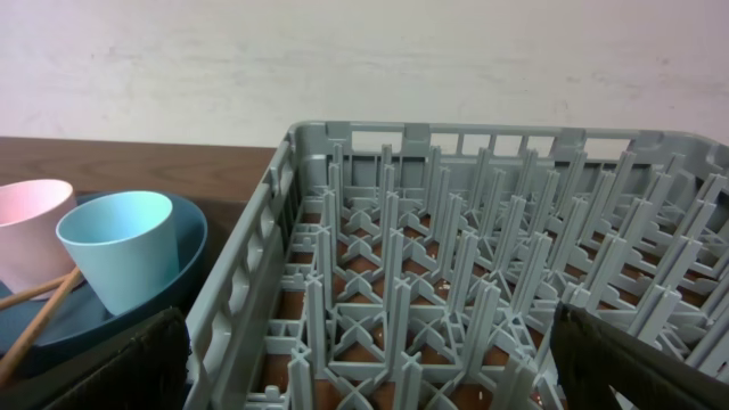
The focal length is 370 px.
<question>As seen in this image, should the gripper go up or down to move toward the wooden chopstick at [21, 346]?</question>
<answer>down</answer>
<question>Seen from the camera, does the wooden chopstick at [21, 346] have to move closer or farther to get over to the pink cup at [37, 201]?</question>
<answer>farther</answer>
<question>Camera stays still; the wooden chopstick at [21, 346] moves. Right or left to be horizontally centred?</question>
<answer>right</answer>
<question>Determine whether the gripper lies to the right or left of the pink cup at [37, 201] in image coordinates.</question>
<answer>right</answer>
